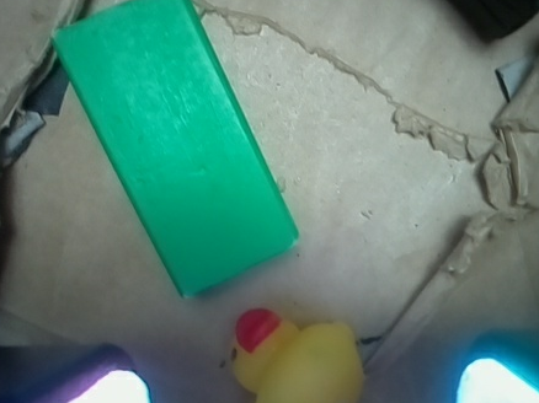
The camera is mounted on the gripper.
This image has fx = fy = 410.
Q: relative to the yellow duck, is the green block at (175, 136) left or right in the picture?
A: left
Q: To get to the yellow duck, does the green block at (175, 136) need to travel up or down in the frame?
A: down
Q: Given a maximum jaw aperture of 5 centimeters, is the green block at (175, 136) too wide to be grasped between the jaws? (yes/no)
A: no
